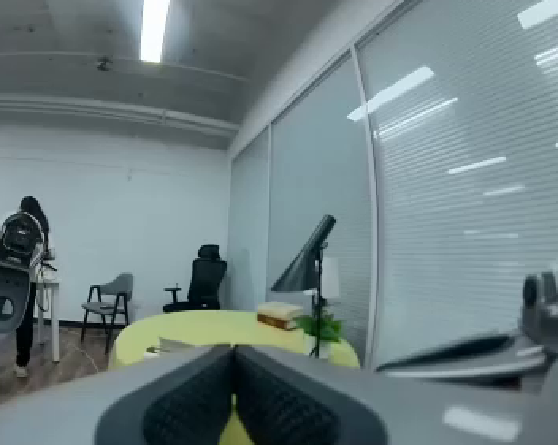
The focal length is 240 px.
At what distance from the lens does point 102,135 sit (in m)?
2.612

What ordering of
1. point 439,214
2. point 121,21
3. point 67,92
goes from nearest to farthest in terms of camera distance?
point 439,214 < point 121,21 < point 67,92

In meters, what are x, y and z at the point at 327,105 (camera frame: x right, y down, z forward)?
(0.357, -0.808, 1.592)

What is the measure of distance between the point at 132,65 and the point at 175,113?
875 millimetres

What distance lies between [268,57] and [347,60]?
149.7 centimetres

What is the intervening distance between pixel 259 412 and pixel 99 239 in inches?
128.52

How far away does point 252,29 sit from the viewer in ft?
7.916

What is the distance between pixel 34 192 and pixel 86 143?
98.7cm

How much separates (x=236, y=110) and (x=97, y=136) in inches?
80.86

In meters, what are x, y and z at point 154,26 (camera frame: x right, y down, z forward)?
(-0.925, -1.635, 1.438)

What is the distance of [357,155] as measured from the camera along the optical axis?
1.336m

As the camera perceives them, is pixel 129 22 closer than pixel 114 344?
No

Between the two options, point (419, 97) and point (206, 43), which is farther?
point (206, 43)

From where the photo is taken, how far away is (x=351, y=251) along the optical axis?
131.6 centimetres

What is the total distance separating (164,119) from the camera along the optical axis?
2.647 meters

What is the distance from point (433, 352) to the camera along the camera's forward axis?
14.7 centimetres

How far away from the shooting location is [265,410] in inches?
2.95

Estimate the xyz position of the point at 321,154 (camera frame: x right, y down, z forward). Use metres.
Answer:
(0.294, -0.463, 1.626)

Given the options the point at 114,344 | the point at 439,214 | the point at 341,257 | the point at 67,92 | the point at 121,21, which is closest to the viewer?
the point at 114,344

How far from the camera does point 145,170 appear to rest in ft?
9.405

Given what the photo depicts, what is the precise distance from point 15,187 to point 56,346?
2244 millimetres

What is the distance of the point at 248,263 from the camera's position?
8.119 feet

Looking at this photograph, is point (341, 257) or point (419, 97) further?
point (341, 257)
